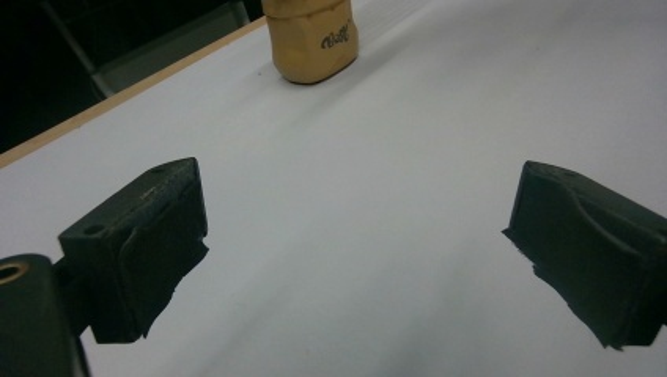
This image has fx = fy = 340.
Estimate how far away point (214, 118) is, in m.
0.310
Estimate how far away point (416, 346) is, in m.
0.137
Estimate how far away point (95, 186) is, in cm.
27.1
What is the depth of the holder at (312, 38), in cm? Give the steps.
True size ≈ 8.0 cm
Edges: (271, 42), (357, 42)
Apparent size = 357 - 271 = 86 px
Depth = focal length * true size / apparent size = 340 * 8.0 / 86 = 31.6 cm
